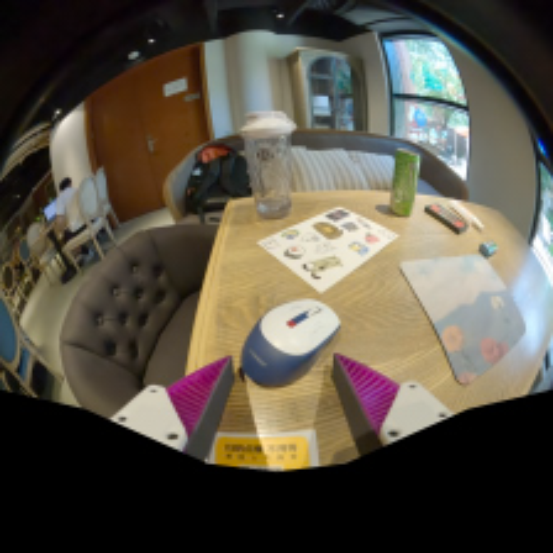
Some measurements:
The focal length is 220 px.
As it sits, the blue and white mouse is 3.6 cm tall.
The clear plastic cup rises 21.0 cm from the table.
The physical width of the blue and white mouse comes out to 6.4 cm.
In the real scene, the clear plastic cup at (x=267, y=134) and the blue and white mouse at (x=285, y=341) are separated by 31.9 cm, point to point.
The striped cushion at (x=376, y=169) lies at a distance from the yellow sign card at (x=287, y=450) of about 139.1 cm.
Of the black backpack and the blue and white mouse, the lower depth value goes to the blue and white mouse.
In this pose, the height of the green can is 13.9 cm.
